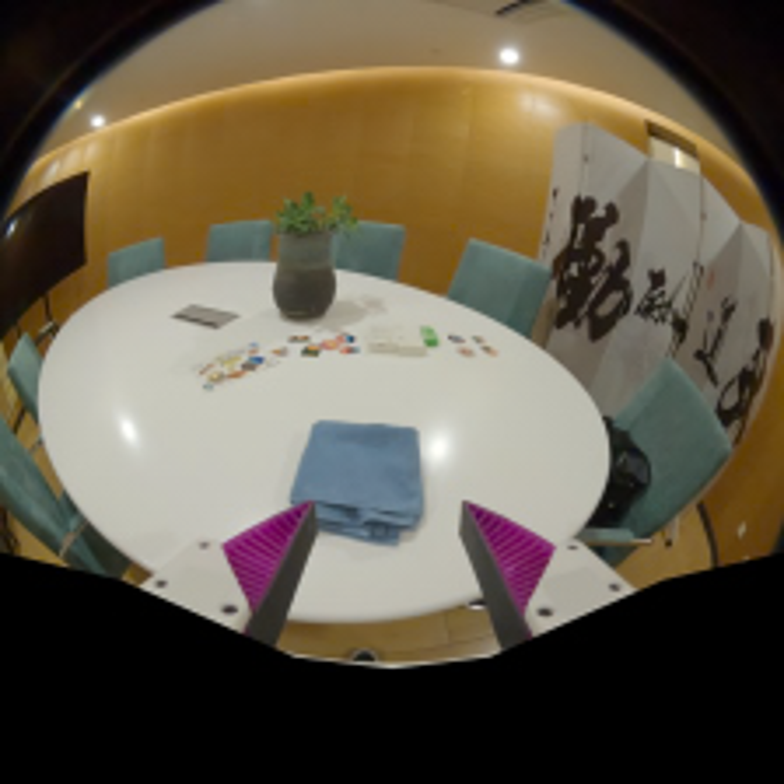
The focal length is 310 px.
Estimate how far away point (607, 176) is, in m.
0.892
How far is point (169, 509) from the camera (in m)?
0.359
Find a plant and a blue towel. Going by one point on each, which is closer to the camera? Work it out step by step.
Plant: at (299, 218), depth ~ 70.5 cm
Blue towel: at (362, 481), depth ~ 43.1 cm
Compare the depths: 43.1 < 70.5
Closer: blue towel
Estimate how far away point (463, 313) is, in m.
1.107
